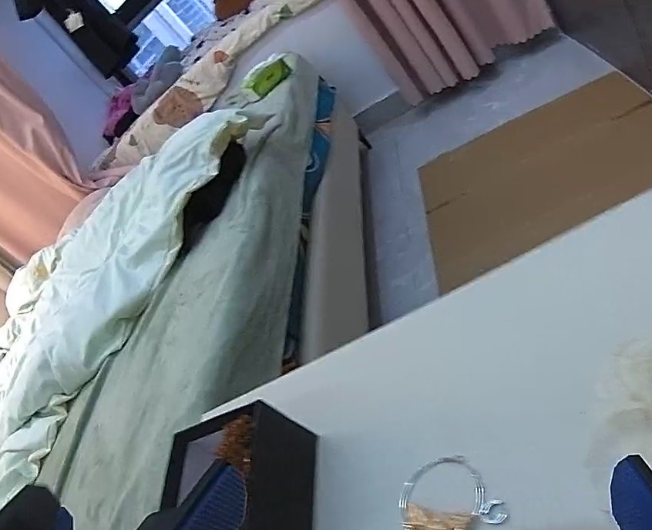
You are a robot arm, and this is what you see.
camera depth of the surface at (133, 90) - 2.23 m
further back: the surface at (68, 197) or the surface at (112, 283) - the surface at (68, 197)
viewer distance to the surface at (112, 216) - 1.28 m
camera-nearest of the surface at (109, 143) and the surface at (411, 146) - the surface at (411, 146)
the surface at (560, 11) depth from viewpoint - 1.31 m
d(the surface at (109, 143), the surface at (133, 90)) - 0.35 m
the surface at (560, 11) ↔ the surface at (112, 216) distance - 1.56 m
